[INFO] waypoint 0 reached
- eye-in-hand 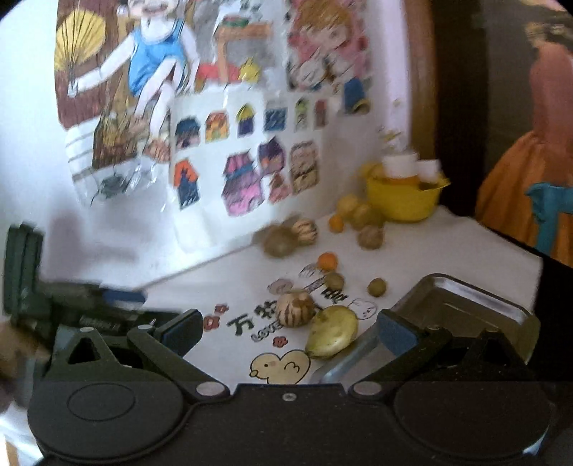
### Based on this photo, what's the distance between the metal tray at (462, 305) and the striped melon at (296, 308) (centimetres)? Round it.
26

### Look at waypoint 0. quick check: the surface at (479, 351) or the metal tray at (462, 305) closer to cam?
surface at (479, 351)

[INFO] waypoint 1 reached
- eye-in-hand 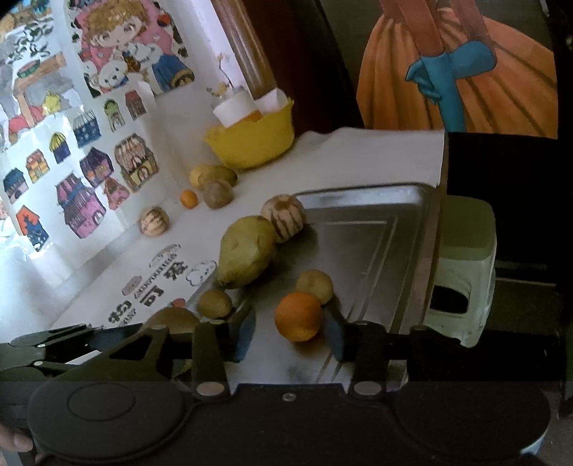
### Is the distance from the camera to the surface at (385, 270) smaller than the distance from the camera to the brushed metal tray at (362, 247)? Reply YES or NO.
YES

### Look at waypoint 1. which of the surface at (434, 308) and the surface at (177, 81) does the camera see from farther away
surface at (434, 308)

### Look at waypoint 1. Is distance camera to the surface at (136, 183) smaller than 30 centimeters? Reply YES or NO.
NO

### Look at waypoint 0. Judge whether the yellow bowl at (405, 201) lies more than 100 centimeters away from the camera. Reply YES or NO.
NO

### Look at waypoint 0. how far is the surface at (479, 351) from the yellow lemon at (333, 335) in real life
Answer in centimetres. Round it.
23

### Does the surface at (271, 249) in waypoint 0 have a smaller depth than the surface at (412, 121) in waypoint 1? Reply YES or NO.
YES

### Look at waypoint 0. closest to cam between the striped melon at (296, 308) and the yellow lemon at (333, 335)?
yellow lemon

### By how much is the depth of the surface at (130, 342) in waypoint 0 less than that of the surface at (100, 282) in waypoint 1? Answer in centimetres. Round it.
31

